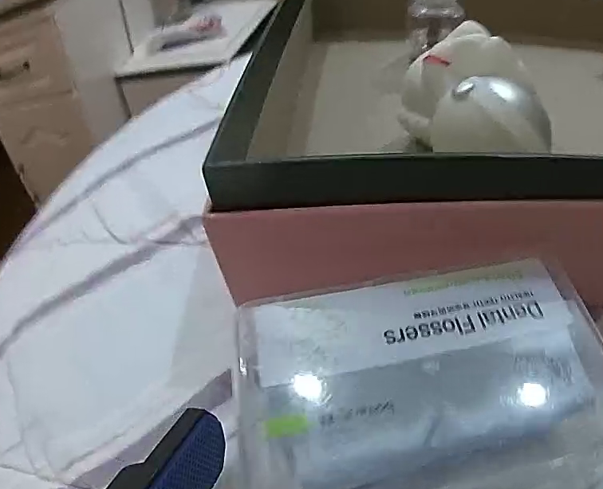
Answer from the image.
Input: What's the depth to point (496, 93)?
A) 8.4 centimetres
B) 14.8 centimetres
C) 25.9 centimetres
Output: B
Input: I want to know how far the small bottle at (435, 1) is from the silver ball at (499, 121).
A) 8.0 centimetres
B) 11.6 centimetres
C) 5.5 centimetres
Output: B
Input: Point (370, 440) — depth?
A) 20.9 centimetres
B) 30.6 centimetres
C) 9.7 centimetres
D) 14.3 centimetres
Output: C
Input: please estimate depth for the small bottle at (435, 1)
A) 15.5 centimetres
B) 22.3 centimetres
Output: B
Input: Camera-to-point (148, 167) range?
A) 43.0 centimetres
B) 22.4 centimetres
Output: B
Input: Need depth of the silver ball at (499, 121) from the camera.
A) 14.4 centimetres
B) 21.7 centimetres
C) 32.6 centimetres
D) 49.1 centimetres
Output: A
